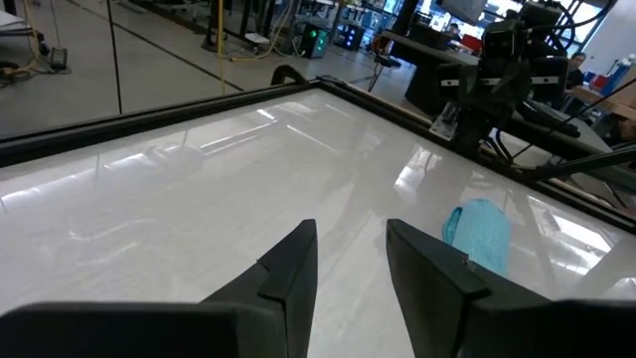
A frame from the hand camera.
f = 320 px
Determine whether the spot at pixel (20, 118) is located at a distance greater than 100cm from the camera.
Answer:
Yes.
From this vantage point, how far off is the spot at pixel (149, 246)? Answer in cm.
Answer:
Roughly 27.8cm.
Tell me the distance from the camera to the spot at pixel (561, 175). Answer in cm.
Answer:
Roughly 72.1cm.
